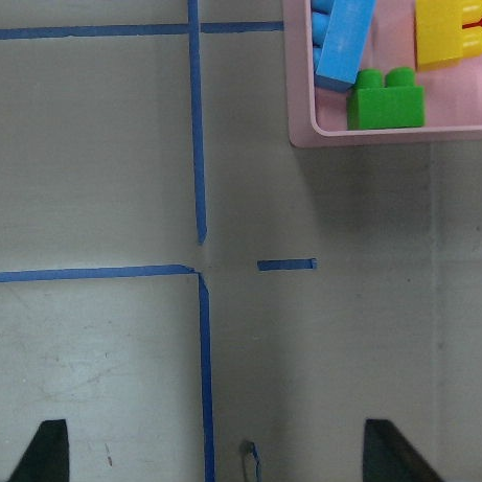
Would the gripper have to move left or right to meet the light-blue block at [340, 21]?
Right.
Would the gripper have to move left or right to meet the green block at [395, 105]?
Right.
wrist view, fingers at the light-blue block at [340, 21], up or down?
Up.
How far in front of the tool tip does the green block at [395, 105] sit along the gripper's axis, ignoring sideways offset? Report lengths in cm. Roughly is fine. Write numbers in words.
Thirty-two centimetres.
